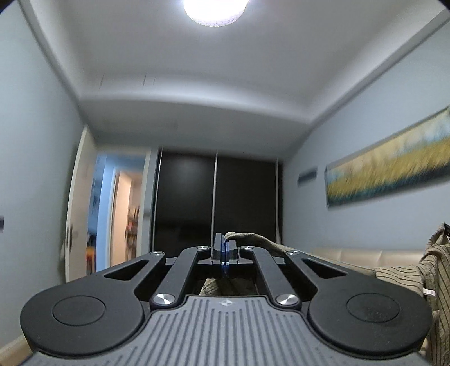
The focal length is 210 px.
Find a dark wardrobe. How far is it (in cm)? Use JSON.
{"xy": [204, 194], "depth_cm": 265.0}
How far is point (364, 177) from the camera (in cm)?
146.1
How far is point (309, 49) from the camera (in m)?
1.47
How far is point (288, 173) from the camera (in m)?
2.90
